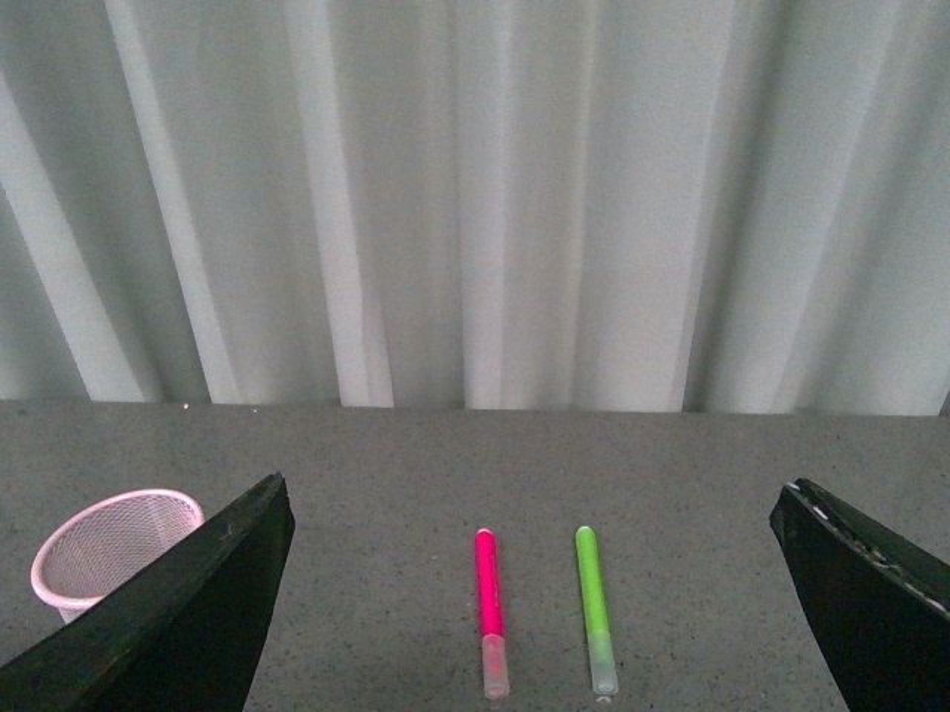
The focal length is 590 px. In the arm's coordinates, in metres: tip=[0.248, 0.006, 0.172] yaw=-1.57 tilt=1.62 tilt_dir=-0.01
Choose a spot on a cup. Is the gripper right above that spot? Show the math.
Cup: pixel (109, 548)
Spot straight below the gripper: below the image
Gap right in the image: about -0.243 m
Gap up in the image: about 0.195 m
Image right, in the arm's axes = (cos(yaw), sin(yaw)) = (cos(-1.57), sin(-1.57)) = (0.001, -1.000)
Image up, in the arm's axes = (-sin(yaw), cos(yaw)) = (1.000, 0.001)
Move = gap right * image right + gap up * image up = -0.243 * (0.001, -1.000) + 0.195 * (1.000, 0.001) = (0.195, 0.243) m
Goal = tip + move = (0.248, 0.006) + (0.195, 0.243) = (0.443, 0.249) m
Length of the move = sqrt(0.195^2 + 0.243^2) = 0.312 m
Lined up (within 0.02 m)? 0.312 >= 0.02, so no
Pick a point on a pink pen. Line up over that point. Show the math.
Pink pen: pixel (489, 608)
Spot straight below the gripper: below the image
Gap right in the image: about -0.006 m
Gap up in the image: about 0.211 m
Image right, in the arm's axes = (cos(yaw), sin(yaw)) = (cos(-1.57), sin(-1.57)) = (0.001, -1.000)
Image up, in the arm's axes = (-sin(yaw), cos(yaw)) = (1.000, 0.001)
Move = gap right * image right + gap up * image up = -0.006 * (0.001, -1.000) + 0.211 * (1.000, 0.001) = (0.211, 0.006) m
Goal = tip + move = (0.248, 0.006) + (0.211, 0.006) = (0.459, 0.012) m
Length of the move = sqrt(0.211^2 + 0.006^2) = 0.211 m
Lined up before the move (within 0.02 m)? 0.211 >= 0.02, so no
